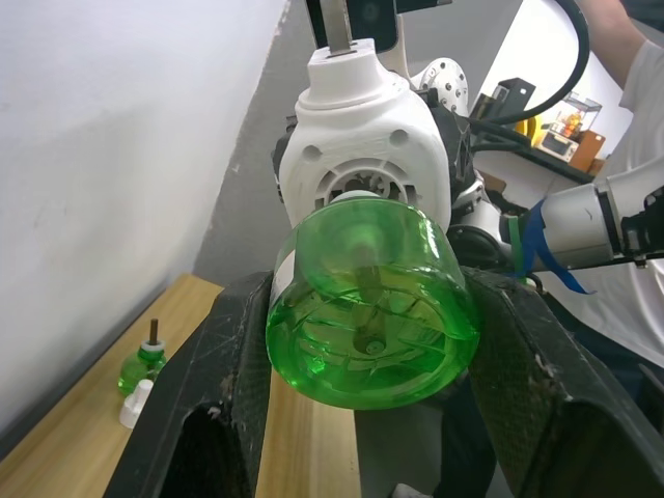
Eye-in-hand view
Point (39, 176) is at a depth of 22.0 centimeters.
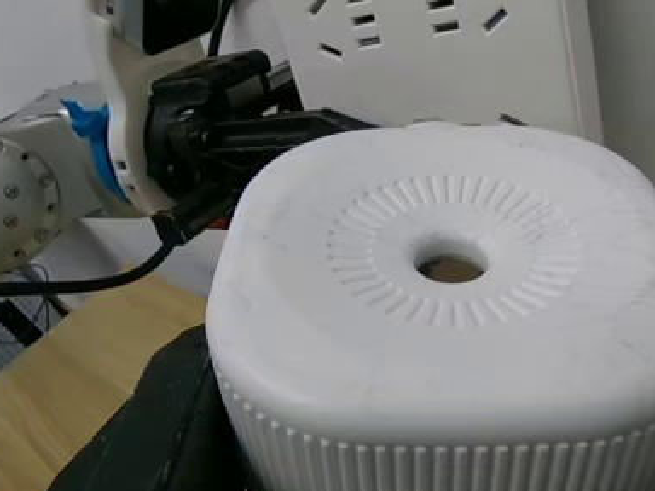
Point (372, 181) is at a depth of 9.1 centimeters.
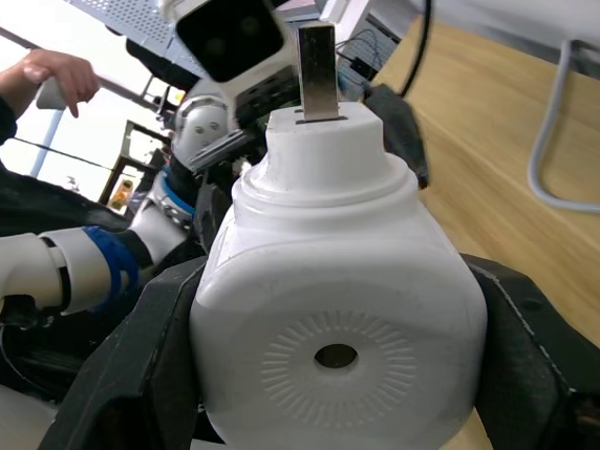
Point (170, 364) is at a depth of 6.6 centimeters.
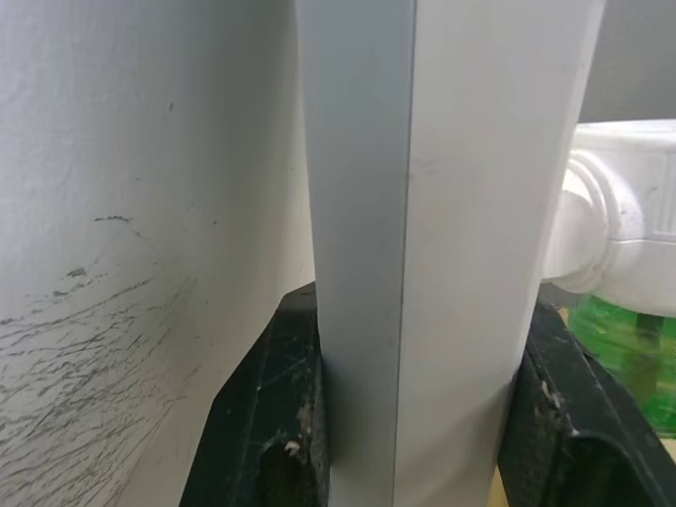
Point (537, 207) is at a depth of 5.5 centimeters.
